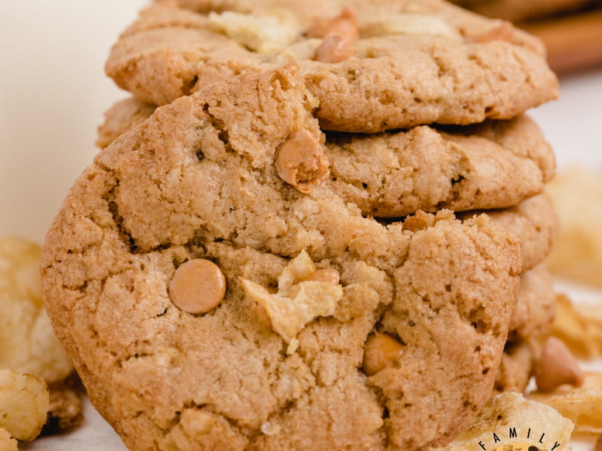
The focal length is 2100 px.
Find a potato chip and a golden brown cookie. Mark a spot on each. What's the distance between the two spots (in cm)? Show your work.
Potato chip: at (483, 433), depth: about 34.5 cm
Golden brown cookie: at (282, 309), depth: about 33.1 cm
Offset in the image plane: about 4.0 cm
Depth offset = 34.5 - 33.1 = 1.4 cm
Total distance = sqrt(offset in the image plane^2 + depth offset^2) = sqrt(4.0^2 + 1.4^2) = 4.2 cm
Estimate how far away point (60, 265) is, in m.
0.34
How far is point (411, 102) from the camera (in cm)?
34.6
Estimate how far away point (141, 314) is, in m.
0.33
